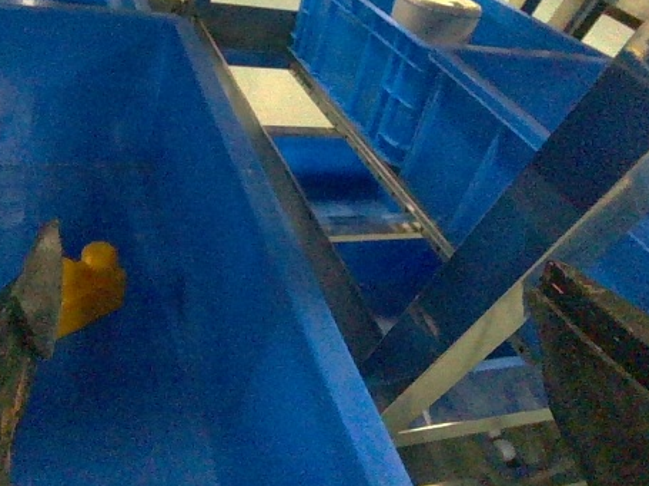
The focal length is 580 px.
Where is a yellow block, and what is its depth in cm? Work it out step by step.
Location: (89, 287)
Edge pixels: (90, 322), (97, 241)
Span in pixels = √((97 − 90)² + (322 − 241)²) = 81 px
Actual span ≈ 6.3 cm
Depth = focal length × actual span / span in pixels = 580 × 6.3 / 81 = 45.1 cm
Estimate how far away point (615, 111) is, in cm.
22.6
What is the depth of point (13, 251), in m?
0.49
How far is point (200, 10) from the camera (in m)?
0.98
